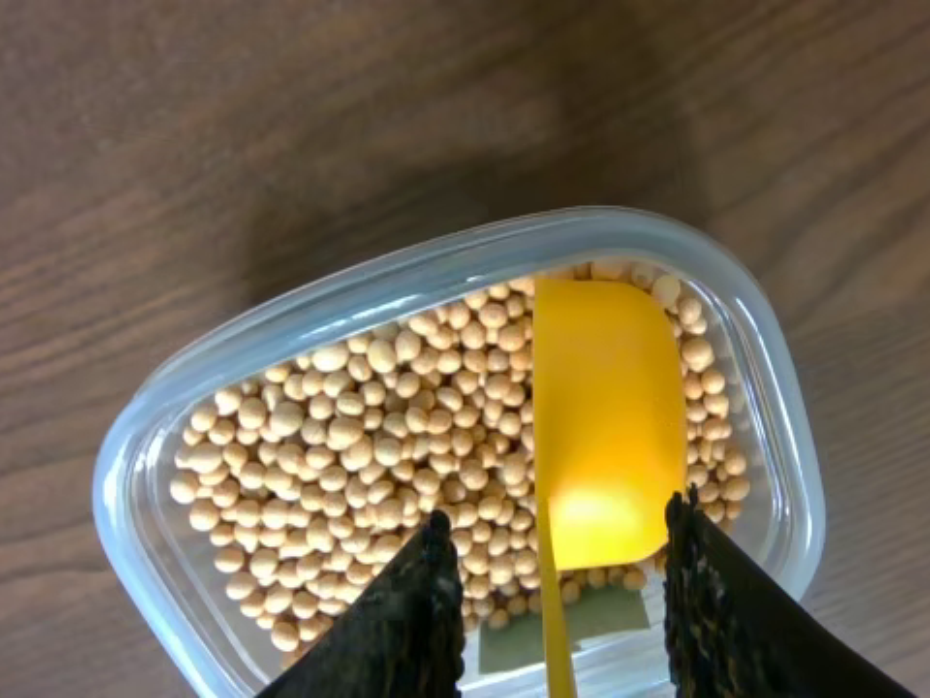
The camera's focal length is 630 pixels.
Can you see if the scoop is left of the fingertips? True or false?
False.
